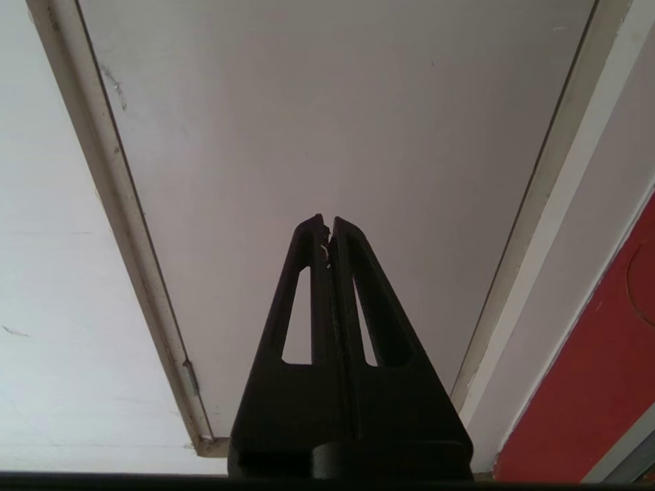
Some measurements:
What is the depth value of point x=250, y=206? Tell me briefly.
Maybe 577 mm.
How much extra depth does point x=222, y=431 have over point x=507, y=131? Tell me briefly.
By about 413 mm.
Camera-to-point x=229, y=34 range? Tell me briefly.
I'd say 445 mm.
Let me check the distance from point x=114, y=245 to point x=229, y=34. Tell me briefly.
Around 307 mm.
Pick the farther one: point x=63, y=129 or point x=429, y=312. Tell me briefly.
The more distant is point x=429, y=312.
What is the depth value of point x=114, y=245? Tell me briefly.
Depth: 566 mm.
